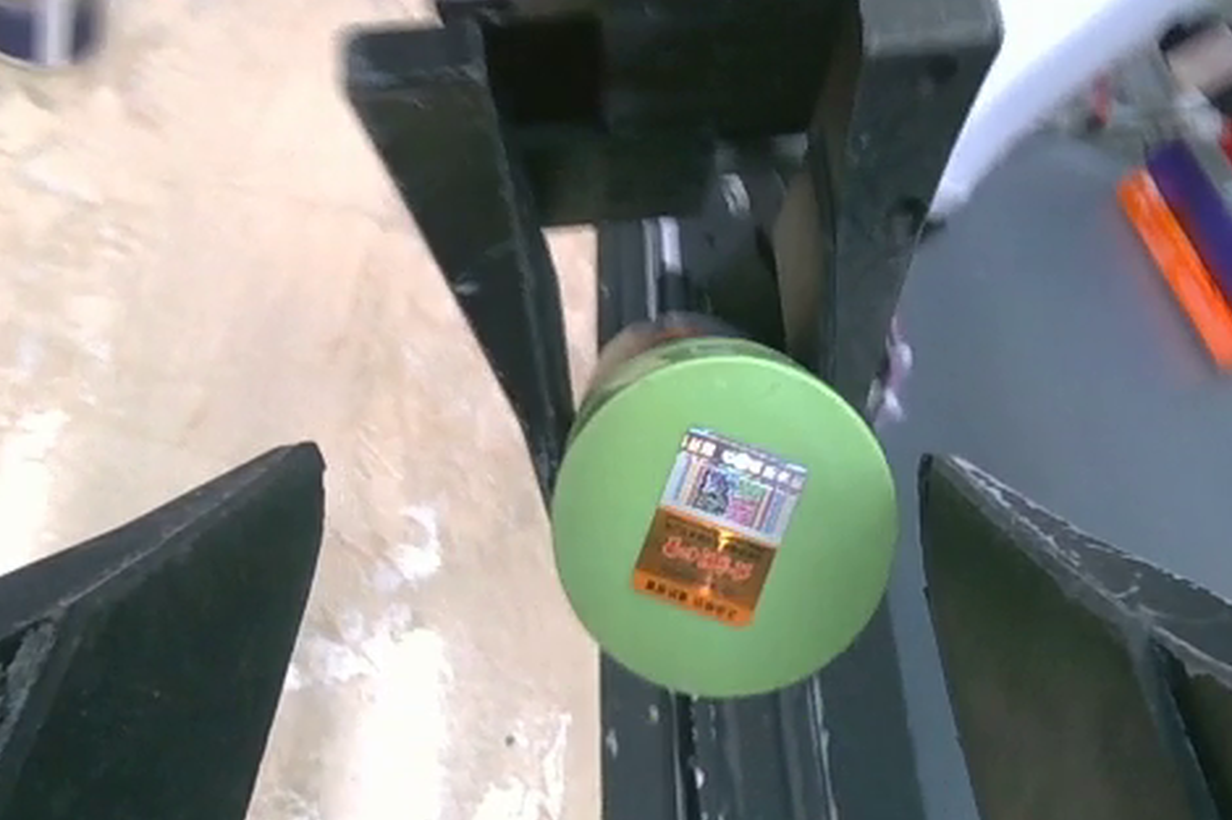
Let's figure out how wide the green cap at (722,504) is. I need it in cm. Roughly is fine. Reply in plain English.
=> It measures about 5 cm.
